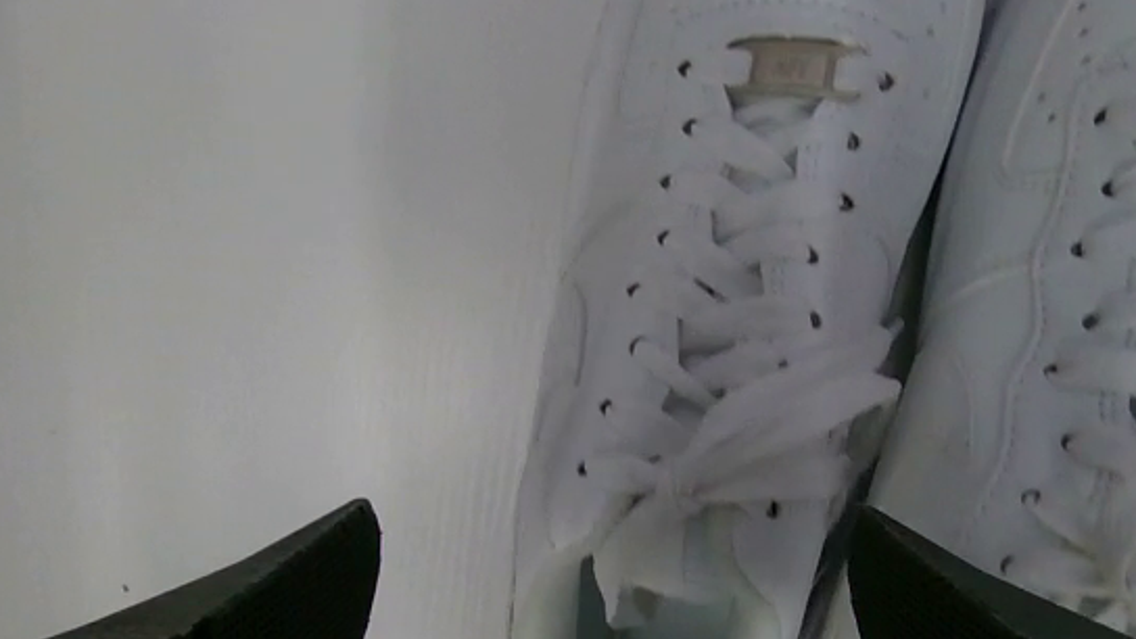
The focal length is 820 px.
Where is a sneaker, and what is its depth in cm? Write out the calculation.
Location: (777, 86)
Opposite edges: (543, 370), (875, 444)
Size in pixels = √((875 − 543)² + (444 − 370)²) = 340 px
True size ≈ 7.6 cm
Depth = focal length × true size / size in pixels = 820 × 7.6 / 340 = 18.3 cm
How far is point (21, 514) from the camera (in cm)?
34.1
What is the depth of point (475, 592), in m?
0.30
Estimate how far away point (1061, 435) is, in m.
0.15
